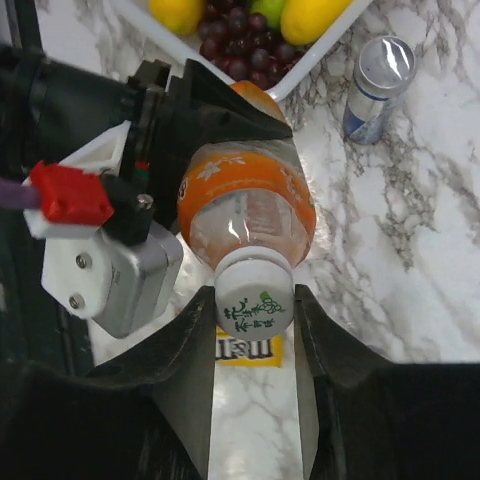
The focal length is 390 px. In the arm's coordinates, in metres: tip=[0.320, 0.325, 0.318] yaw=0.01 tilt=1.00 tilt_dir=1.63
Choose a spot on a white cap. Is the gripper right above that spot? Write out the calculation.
White cap: at (254, 279)
Going straight down, the gripper lands at: (257, 293)
Offset right in the picture ≈ 0.001 m
Offset up in the picture ≈ 0.005 m
Picture right, in the arm's axes = (cos(yaw), sin(yaw)) = (cos(0.01), sin(0.01)) = (1.000, 0.010)
Picture up, in the arm's axes = (-sin(yaw), cos(yaw)) = (-0.010, 1.000)
Move = offset right × picture right + offset up × picture up = 0.001 × (1.000, 0.010) + 0.005 × (-0.010, 1.000) = (0.001, 0.005) m
Target = tip + move = (0.320, 0.325) + (0.001, 0.005) = (0.321, 0.330) m
Length of the move = √(0.001² + 0.005²) = 0.005 m
Lined up (within 0.02 m)? 0.005 < 0.02, so yes
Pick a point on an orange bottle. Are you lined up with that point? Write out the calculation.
Orange bottle: at (245, 204)
Going straight down, the gripper lands at: (257, 293)
Offset right in the picture ≈ -0.007 m
Offset up in the picture ≈ 0.038 m
Picture right, in the arm's axes = (cos(yaw), sin(yaw)) = (cos(0.01), sin(0.01)) = (1.000, 0.010)
Picture up, in the arm's axes = (-sin(yaw), cos(yaw)) = (-0.010, 1.000)
Move = offset right × picture right + offset up × picture up = -0.007 × (1.000, 0.010) + 0.038 × (-0.010, 1.000) = (-0.007, 0.038) m
Target = tip + move = (0.320, 0.325) + (-0.007, 0.038) = (0.313, 0.363) m
Length of the move = √((-0.007)² + 0.038²) = 0.039 m
Lined up (within 0.02 m)? 0.039 ≥ 0.02, so no
